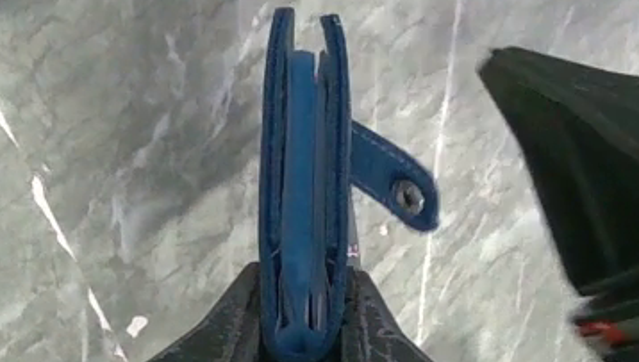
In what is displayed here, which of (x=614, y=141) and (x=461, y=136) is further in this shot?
(x=461, y=136)

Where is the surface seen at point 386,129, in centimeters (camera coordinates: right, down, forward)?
(2.6, -2.0, 30.3)

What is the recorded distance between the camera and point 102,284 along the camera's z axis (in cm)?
23.9

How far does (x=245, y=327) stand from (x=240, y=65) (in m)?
0.15

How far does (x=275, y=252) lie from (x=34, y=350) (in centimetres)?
14.0

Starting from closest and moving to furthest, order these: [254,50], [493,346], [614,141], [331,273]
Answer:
1. [331,273]
2. [614,141]
3. [254,50]
4. [493,346]

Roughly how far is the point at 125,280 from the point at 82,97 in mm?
61

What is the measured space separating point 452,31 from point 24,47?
0.17 meters

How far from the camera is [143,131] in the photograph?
234 millimetres

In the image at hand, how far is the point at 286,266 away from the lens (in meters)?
0.12

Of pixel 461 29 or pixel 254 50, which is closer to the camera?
pixel 254 50

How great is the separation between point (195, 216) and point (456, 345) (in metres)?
0.17

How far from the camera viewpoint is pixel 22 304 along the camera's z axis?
0.22 m

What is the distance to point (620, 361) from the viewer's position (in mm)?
217

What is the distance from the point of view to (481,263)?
369mm

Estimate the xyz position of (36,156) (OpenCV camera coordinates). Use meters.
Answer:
(-0.078, -0.007, 0.215)

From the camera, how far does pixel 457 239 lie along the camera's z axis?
35.3 centimetres

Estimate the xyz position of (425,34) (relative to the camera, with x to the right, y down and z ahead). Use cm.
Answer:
(4.2, -5.7, 30.1)

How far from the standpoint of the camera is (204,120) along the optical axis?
24.7 centimetres

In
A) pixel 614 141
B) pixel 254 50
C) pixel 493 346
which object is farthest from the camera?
pixel 493 346

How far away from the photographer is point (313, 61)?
0.474ft

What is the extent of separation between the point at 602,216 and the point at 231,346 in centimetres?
15.5
